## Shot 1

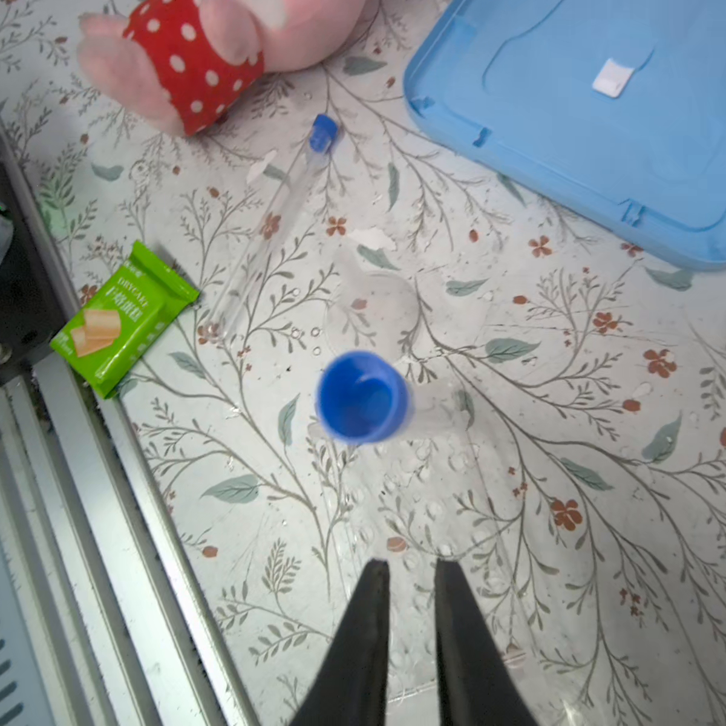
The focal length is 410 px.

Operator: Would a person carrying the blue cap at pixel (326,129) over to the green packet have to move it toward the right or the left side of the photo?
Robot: Left.
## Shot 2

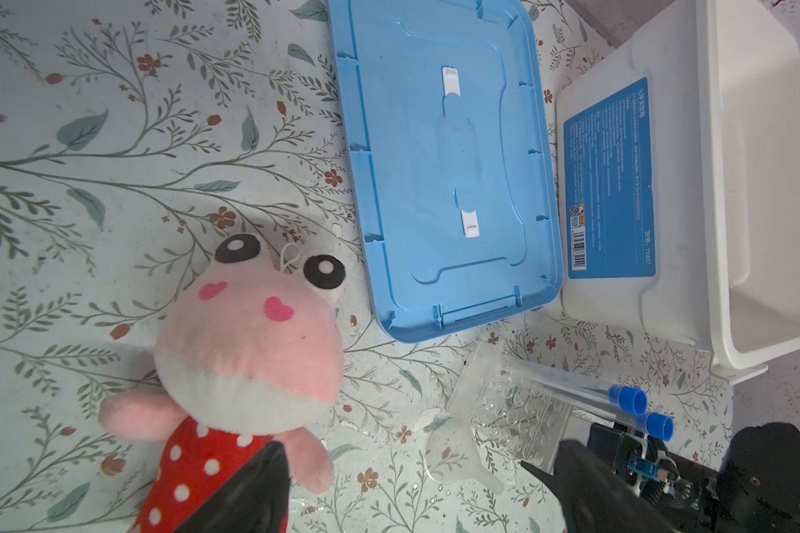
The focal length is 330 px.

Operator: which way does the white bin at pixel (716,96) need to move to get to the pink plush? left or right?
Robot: Left.
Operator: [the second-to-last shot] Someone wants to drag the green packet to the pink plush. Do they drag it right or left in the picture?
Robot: Right.
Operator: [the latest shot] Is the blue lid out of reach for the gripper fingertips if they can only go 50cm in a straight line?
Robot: Nope.
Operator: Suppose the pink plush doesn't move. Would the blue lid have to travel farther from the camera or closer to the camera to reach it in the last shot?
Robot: Closer.
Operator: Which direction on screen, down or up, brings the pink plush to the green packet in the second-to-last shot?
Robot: Down.
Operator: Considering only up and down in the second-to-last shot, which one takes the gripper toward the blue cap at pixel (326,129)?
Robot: Up.
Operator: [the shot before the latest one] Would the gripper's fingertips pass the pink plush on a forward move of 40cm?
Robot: Yep.
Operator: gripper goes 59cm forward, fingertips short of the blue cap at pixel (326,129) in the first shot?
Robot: Nope.
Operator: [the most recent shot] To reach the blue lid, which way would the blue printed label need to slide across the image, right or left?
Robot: Left.
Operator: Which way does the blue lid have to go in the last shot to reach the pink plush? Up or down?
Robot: Down.
